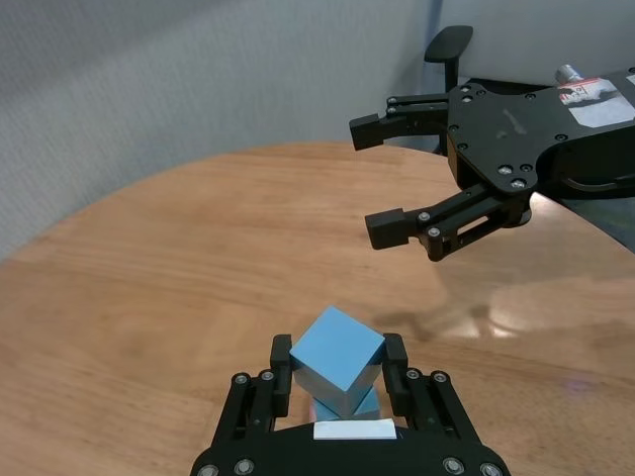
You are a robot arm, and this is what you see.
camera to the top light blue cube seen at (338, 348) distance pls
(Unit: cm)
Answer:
15.7
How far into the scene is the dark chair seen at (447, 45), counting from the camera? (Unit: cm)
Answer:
101.2
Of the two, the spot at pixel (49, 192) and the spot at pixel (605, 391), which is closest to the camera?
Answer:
spot at pixel (605, 391)
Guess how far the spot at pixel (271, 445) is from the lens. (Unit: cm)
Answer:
10.8
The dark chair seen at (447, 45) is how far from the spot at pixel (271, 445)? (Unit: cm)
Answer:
111.1
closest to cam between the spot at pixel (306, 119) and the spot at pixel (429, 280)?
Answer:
spot at pixel (429, 280)
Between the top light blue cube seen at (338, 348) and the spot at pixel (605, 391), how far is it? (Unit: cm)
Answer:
18.2
